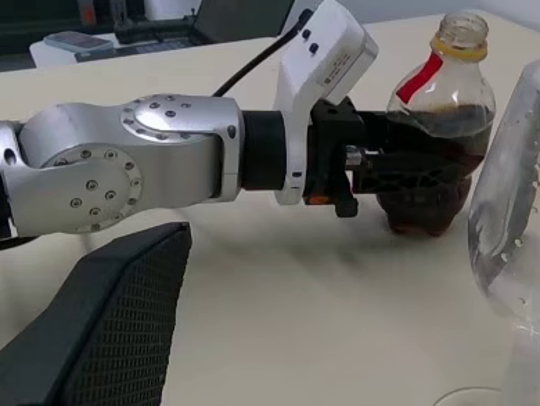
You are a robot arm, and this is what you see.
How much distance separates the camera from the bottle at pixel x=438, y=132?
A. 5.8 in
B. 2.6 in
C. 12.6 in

C. 12.6 in

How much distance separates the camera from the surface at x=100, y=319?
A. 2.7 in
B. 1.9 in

A. 2.7 in

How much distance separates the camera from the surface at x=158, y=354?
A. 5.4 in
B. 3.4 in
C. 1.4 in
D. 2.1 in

B. 3.4 in

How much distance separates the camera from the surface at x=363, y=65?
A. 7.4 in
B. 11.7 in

B. 11.7 in

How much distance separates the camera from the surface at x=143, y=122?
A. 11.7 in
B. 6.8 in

A. 11.7 in

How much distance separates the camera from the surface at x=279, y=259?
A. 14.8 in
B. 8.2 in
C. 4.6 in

A. 14.8 in

